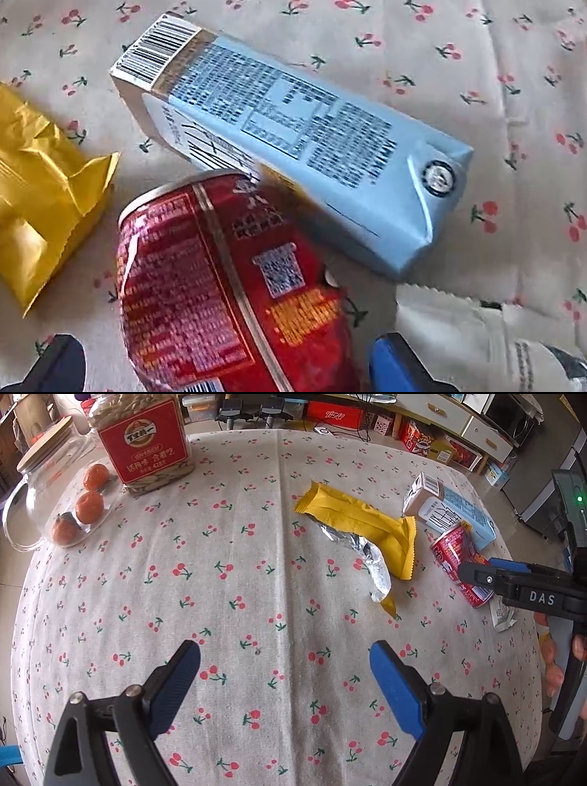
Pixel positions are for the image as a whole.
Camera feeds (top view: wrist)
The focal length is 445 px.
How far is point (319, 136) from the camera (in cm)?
12.0
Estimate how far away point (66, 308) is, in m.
0.167
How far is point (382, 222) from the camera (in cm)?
11.2
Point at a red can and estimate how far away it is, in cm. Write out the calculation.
Location: (234, 322)
Endpoints: (127, 356), (325, 270)
Apparent size = √((325 - 127)² + (356 - 270)²) = 216 px
Real size ≈ 6.2 cm
Depth = focal length × real size / apparent size = 445 × 6.2 / 216 = 12.8 cm
